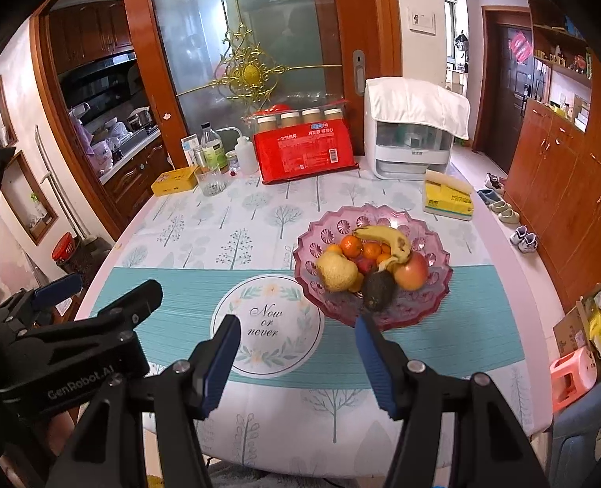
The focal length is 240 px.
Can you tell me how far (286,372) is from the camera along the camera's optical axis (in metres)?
0.33

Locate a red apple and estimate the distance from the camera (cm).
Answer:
(412, 276), 35.2 cm

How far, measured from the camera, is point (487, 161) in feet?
7.44

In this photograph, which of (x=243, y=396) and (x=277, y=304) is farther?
(x=277, y=304)

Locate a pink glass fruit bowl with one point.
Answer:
[434,300]

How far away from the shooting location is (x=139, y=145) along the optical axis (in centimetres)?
144.9

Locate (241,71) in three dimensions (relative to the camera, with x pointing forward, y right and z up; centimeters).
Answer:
(63.9, -19.5, 58.4)

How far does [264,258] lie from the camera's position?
19.87 inches

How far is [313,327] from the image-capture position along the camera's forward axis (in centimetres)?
38.4

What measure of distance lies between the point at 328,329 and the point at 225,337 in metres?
0.31

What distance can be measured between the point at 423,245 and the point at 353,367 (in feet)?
0.85

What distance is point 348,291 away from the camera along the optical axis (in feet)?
1.37

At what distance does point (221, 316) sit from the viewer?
415mm

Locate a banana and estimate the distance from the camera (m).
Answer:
[387,237], 0.389 m

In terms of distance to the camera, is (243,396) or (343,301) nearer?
(243,396)

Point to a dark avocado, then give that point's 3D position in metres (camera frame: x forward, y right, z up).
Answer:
(379, 288), at (0.358, 0.125, -0.070)

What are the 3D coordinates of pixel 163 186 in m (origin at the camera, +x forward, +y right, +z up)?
(0.763, -0.501, 0.218)

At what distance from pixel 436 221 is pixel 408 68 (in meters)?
0.50

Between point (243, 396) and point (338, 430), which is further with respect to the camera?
point (243, 396)

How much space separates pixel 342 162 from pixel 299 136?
0.506 ft

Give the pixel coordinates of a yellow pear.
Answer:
(336,275)

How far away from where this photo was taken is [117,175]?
124.9 cm
